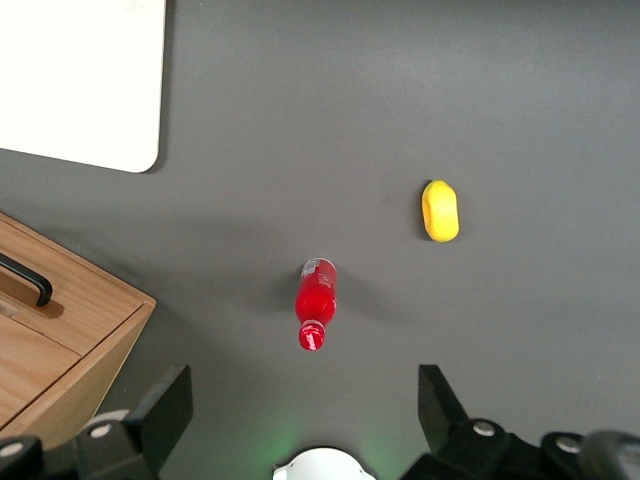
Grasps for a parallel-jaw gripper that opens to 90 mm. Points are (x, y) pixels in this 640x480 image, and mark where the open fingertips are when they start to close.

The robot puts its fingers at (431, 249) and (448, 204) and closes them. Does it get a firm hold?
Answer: No

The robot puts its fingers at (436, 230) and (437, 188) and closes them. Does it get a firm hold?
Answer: No

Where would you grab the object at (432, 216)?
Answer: [[416, 212], [458, 207]]

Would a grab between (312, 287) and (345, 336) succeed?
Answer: No

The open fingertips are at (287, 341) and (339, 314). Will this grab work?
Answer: Yes

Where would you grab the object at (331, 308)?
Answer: [[291, 319], [333, 322]]

